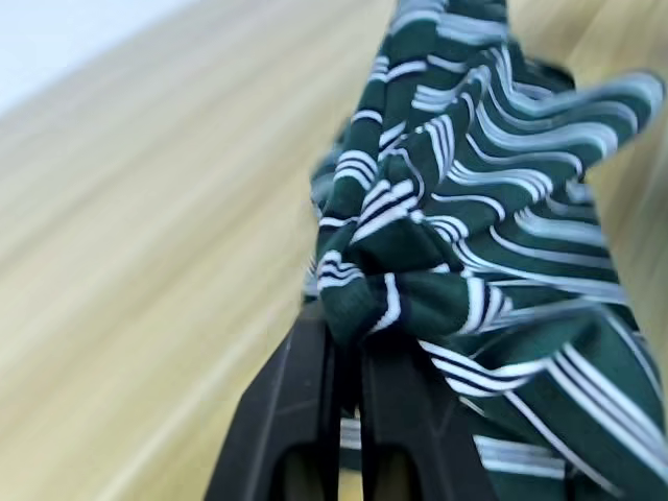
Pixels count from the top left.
shallower of point column 86, row 269 and point column 593, row 381:
Point column 593, row 381.
range offset point column 81, row 237 behind point column 510, row 277:
12.5 cm.
camera-nearest of point column 619, row 283 and point column 29, row 415:
Point column 619, row 283.
distance point column 81, row 237 to point column 619, row 283:
38.9 cm.
depth reading for point column 524, row 459:
11.0 cm.
estimated 3D distance, point column 510, row 277 to point column 29, row 415:
28.7 cm.
